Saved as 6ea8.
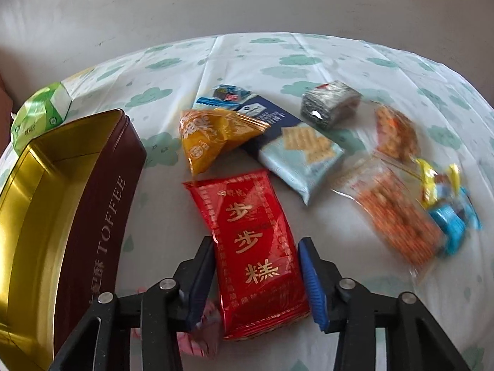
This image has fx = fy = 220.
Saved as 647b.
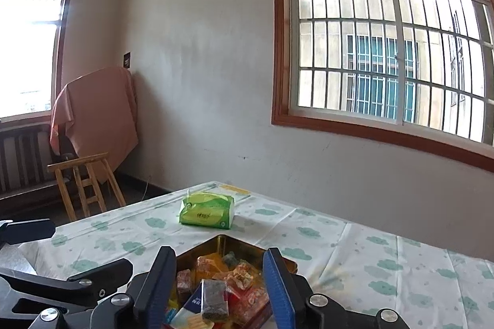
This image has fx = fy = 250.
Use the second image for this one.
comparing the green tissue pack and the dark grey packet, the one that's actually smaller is the dark grey packet.
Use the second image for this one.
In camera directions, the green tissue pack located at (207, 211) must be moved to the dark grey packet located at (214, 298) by 2cm to the right, 9cm down and 31cm back.
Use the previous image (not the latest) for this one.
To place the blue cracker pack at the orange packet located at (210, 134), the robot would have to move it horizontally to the left in the image.
